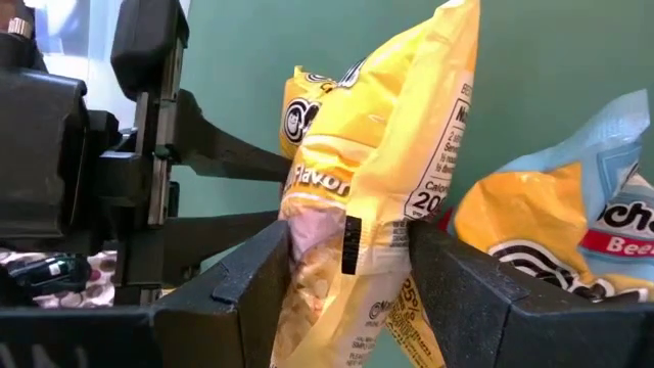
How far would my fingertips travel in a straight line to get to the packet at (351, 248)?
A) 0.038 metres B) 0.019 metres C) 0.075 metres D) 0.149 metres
B)

